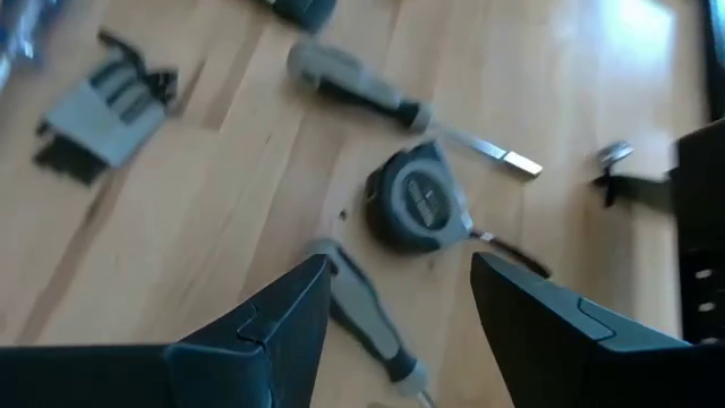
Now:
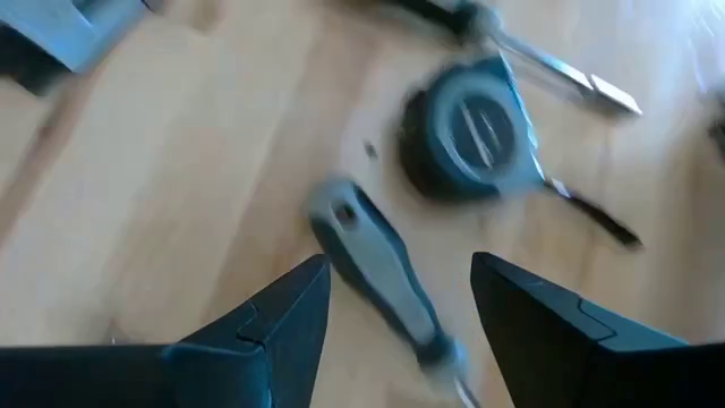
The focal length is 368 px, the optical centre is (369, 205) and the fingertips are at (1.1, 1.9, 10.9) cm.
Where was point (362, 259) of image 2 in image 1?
[342, 298]
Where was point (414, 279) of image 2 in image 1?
[383, 313]
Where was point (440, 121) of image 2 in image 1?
[394, 194]
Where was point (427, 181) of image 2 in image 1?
[387, 237]
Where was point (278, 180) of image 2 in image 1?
[274, 242]
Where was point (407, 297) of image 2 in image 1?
[378, 327]
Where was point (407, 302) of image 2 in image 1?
[378, 331]
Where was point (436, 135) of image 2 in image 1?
[391, 203]
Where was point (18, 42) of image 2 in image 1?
[67, 147]
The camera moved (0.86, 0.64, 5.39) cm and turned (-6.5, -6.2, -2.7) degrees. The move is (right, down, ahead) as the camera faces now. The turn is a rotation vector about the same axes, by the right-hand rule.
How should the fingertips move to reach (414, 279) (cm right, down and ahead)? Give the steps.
Same point in image 1: (383, 313)
Lens distortion: small
Corrected for the turn = (383, 313) rotated by (6.5, 6.2, 2.7) degrees = (418, 271)
Parallax in y = 271 - 279 = -8 px, too small to triangulate
Depth by eye: about 15.5 cm
Right of the camera = (x - centre x) * depth / focal length = (414 - 369) * 15.5 / 368 = 1.9 cm
Down from the camera = (y - centre y) * depth / focal length = (279 - 205) * 15.5 / 368 = 3.1 cm
From the fingertips = (right, down, depth) - fingertips = (1.9, 3.1, 15.5) - (1.1, 1.9, 10.9) = (0.8, 1.2, 4.6) cm
Is that point where the fingertips would close? no
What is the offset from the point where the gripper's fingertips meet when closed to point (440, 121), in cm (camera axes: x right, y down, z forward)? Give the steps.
Same point in image 1: (394, 194)
Lens distortion: small
Corrected for the turn = (394, 194) rotated by (6.5, 6.2, 2.7) degrees = (436, 154)
Parallax in y = 154 - 121 = 33 px
Pixels from centre = 154 - 205 = -51 px
Depth = (focal length * move down - pixels from centre * move ahead) / parallax = (368 * 0.64 - (-51) * 5.39) / 33 = (235.52 - (-274.89)) / 33 = 510.41 / 33 = 15.5 cm
Right of the camera = (x - centre x) * depth / focal length = (440 - 369) * 15.5 / 368 = 3.0 cm
Down from the camera = (y - centre y) * depth / focal length = (121 - 205) * 15.5 / 368 = -3.5 cm
From the fingertips = (right, down, depth) - fingertips = (3.0, -3.5, 15.5) - (1.1, 1.9, 10.9) = (1.9, -5.4, 4.6) cm
Is that point where the fingertips would close? no
